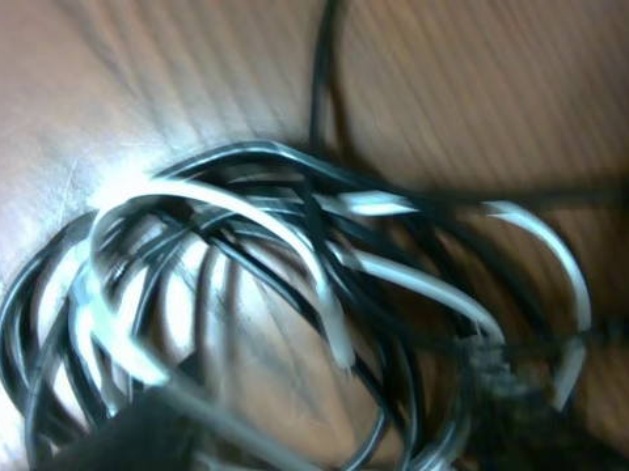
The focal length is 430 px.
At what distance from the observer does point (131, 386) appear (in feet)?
0.47

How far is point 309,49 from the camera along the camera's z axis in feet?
0.42

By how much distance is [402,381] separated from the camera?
5.06 inches

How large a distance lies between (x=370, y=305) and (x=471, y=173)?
0.05m

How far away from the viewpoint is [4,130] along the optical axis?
147 millimetres

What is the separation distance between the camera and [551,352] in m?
0.12

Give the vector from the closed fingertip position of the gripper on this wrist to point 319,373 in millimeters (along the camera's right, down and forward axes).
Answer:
(-1, 11, 45)

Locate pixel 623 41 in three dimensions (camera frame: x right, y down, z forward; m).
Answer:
(0.086, -0.054, 0.115)

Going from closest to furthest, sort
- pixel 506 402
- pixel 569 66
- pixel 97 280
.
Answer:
pixel 506 402, pixel 569 66, pixel 97 280

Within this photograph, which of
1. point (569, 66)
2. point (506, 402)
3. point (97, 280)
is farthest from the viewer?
point (97, 280)

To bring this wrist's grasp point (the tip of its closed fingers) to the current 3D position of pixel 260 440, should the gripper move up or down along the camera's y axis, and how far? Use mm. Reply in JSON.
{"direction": "down", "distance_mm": 35}

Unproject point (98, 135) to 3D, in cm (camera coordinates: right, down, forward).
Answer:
(-7.1, -3.3, 14.2)

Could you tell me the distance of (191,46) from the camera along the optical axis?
13.3 centimetres

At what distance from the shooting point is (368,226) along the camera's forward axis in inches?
4.87

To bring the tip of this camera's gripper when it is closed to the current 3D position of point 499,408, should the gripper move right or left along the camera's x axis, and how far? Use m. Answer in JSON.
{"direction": "right", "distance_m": 0.032}

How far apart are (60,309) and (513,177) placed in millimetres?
151

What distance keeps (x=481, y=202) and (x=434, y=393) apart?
0.06 m

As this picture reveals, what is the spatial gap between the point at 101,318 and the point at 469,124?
0.427 ft

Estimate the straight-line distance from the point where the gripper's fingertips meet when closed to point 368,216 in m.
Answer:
0.05

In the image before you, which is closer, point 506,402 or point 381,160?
point 506,402

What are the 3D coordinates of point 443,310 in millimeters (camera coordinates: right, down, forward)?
(38, 22, 125)

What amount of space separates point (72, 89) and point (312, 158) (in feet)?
0.28

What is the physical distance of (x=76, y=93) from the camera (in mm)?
141

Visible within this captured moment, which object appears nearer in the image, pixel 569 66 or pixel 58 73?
pixel 569 66

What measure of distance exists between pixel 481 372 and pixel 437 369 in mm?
45

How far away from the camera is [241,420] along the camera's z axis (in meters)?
0.14

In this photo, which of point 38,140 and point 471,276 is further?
point 38,140
